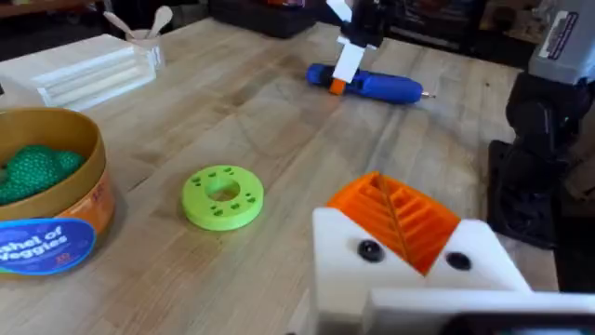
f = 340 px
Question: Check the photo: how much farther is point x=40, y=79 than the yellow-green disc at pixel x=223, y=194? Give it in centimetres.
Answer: around 8cm

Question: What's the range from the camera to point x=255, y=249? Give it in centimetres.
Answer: around 34cm

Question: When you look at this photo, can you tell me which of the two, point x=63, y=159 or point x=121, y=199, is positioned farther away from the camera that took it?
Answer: point x=121, y=199

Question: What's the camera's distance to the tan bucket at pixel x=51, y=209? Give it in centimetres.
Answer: around 25cm

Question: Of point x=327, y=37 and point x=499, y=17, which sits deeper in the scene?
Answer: point x=499, y=17

